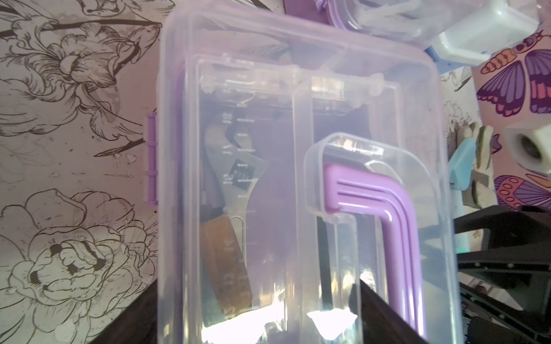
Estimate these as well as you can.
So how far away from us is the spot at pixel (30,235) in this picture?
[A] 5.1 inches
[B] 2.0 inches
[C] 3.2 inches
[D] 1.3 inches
[A]
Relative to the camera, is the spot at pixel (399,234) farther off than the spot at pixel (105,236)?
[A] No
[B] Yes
[A]
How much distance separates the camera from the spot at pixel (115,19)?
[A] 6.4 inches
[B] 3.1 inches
[A]
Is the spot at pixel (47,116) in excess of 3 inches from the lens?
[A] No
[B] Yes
[B]
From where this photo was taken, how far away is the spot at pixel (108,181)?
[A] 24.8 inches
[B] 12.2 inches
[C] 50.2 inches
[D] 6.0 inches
[D]
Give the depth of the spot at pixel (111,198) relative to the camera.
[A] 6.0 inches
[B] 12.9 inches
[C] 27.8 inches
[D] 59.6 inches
[A]
